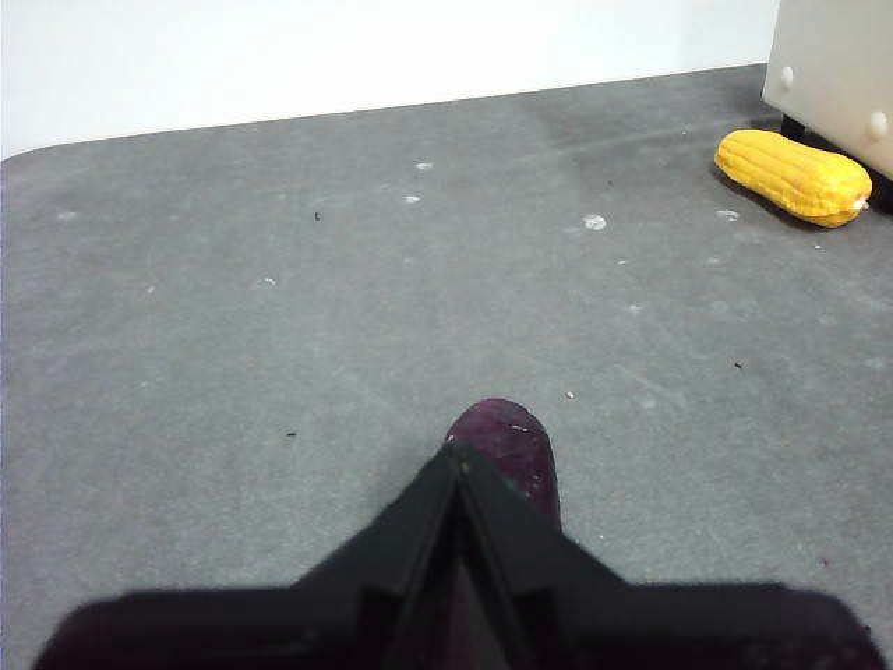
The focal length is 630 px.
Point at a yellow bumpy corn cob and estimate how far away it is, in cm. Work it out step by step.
Pixel: (791, 173)
Edge pixels: (780, 209), (803, 144)
Apparent span = sqrt((803 - 780)^2 + (209 - 144)^2) = 69 px
Actual span: about 4.8 cm
Depth = focal length * actual span / apparent span = 630 * 4.8 / 69 = 43.8 cm
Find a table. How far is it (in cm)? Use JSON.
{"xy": [281, 309], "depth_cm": 38.5}
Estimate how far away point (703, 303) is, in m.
0.359
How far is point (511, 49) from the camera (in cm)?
70.5
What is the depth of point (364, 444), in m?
0.287
